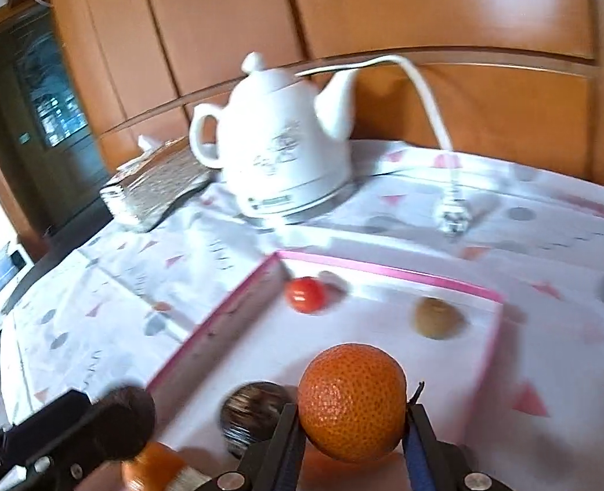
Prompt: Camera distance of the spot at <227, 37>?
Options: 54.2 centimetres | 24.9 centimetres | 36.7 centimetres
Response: 54.2 centimetres

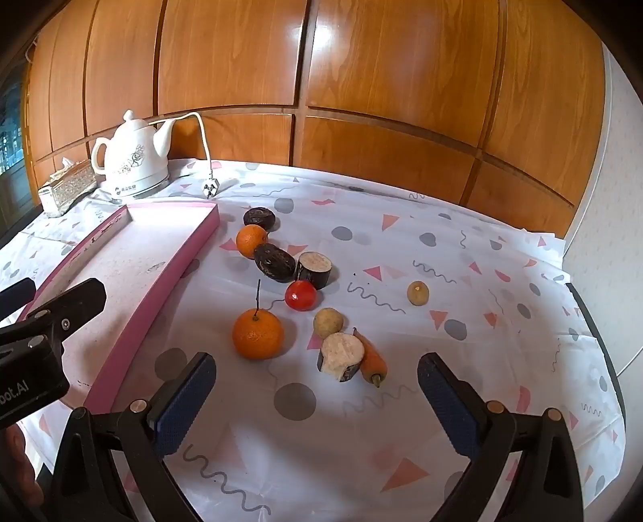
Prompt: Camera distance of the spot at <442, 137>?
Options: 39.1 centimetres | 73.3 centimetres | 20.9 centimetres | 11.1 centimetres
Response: 39.1 centimetres

